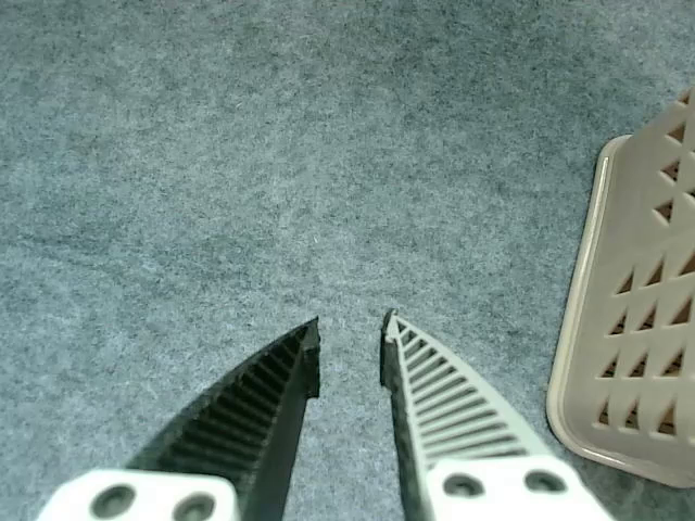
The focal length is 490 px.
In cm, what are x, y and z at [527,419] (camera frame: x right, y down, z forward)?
(7.1, 6.3, 19.5)

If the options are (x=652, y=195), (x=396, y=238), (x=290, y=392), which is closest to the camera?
(x=290, y=392)

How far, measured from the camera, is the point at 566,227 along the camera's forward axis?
216 millimetres

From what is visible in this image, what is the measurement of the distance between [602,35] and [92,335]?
10.59 inches

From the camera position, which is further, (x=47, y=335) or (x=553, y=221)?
(x=553, y=221)

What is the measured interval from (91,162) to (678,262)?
8.67 inches

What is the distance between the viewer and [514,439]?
85mm

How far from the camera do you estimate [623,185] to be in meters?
0.200

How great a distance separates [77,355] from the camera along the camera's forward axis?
18.9 centimetres

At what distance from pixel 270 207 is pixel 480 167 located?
9.5 cm

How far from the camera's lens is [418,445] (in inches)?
3.27

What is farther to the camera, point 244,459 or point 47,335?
point 47,335

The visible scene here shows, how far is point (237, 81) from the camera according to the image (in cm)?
22.2

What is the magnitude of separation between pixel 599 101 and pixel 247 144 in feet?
0.545

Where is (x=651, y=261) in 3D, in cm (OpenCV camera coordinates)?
(10.0, 0.0, 16.2)

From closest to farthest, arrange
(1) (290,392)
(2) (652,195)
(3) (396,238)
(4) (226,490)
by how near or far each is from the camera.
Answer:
(4) (226,490)
(1) (290,392)
(2) (652,195)
(3) (396,238)

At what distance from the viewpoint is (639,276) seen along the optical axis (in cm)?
16.7

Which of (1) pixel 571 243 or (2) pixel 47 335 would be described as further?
(1) pixel 571 243

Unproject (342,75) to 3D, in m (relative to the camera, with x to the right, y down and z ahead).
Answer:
(-0.002, -0.085, 0.227)

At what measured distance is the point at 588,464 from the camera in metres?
0.191

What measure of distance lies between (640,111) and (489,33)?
0.264 ft

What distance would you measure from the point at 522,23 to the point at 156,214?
194mm

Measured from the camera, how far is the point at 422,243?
210 mm
